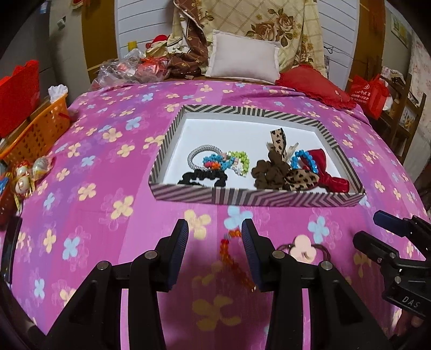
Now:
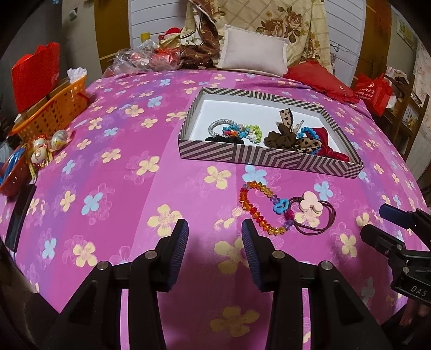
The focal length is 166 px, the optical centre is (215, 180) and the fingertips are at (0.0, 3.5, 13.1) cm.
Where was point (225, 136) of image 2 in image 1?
[205, 169]
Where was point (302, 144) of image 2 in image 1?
[295, 176]
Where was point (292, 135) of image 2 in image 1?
[285, 166]
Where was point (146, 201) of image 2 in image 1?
[121, 252]
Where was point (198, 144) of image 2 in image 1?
[172, 187]
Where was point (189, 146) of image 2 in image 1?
[163, 189]
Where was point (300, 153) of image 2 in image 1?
[293, 191]
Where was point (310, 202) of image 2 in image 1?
[302, 248]
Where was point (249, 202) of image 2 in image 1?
[231, 257]
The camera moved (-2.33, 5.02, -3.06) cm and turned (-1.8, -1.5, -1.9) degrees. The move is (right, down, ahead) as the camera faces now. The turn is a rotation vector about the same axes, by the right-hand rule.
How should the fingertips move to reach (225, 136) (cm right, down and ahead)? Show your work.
Match in image 1: (205, 169)
Lens distortion: small
Without the rotation = (205, 169) rotated by (1.8, 1.5, 1.9) degrees = (210, 164)
Parallax in y = 164 - 136 = 28 px
Pixels from centre = 164 - 180 = -16 px
Depth = (focal length * move down - pixels from centre * move ahead) / parallax = (166 * 5.02 - (-16) * (-3.06)) / 28 = (833.32 - 48.96) / 28 = 784.36 / 28 = 28.0 cm
Right of the camera ~ 1.6 cm
Down from the camera ~ -7.8 cm
Offset = (right, down, depth) - fingertips = (1.6, -7.8, 28.0) - (0.0, 3.5, 13.1) = (1.6, -11.3, 14.9) cm
Would the fingertips close on that exact spot? no
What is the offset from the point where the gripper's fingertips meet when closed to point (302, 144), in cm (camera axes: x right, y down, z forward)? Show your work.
Match in image 1: (295, 176)
Lens distortion: too large to triangulate
Depth by eye ~ 23.2 cm
Right of the camera ~ 13.6 cm
Down from the camera ~ -5.8 cm
Offset = (right, down, depth) - fingertips = (13.6, -5.8, 23.2) - (0.0, 3.5, 13.1) = (13.6, -9.3, 10.1) cm
Would the fingertips close on that exact spot? no
